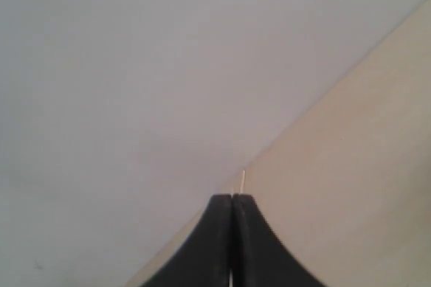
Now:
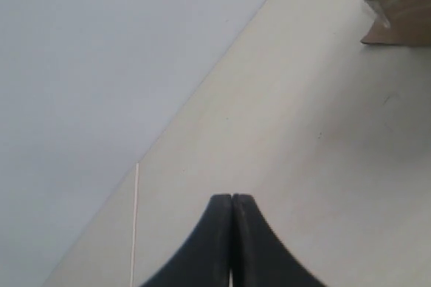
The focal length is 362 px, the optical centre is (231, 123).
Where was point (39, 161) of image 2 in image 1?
[160, 155]
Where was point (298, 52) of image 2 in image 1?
out of view
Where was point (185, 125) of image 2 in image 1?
[297, 140]
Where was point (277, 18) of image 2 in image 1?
[414, 39]
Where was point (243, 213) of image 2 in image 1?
on the gripper
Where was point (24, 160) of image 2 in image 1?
[149, 152]
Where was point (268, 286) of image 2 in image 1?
on the gripper
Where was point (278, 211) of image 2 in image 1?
[406, 250]
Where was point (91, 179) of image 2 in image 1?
[201, 178]
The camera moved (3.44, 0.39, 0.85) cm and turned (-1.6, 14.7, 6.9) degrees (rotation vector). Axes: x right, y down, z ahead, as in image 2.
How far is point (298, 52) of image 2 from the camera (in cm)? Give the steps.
Match in image 1: out of view, so can't triangulate
Depth ~ 47.2 cm
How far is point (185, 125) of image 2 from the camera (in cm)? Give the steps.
Match in image 1: (297, 140)
Lens distortion: small
Corrected for the turn = (297, 140) rotated by (1.6, -14.7, -6.9) degrees = (204, 127)
Shift in x = 204 - 185 = 19 px
Pixels from centre = 204 - 231 = -27 px
Depth = (focal length * move right - pixels from centre * move ahead) / shift = (362 * 3.44 - (-27) * 0.85) / 19 = (1245.28 - (-22.95)) / 19 = 1268.23 / 19 = 66.7 cm
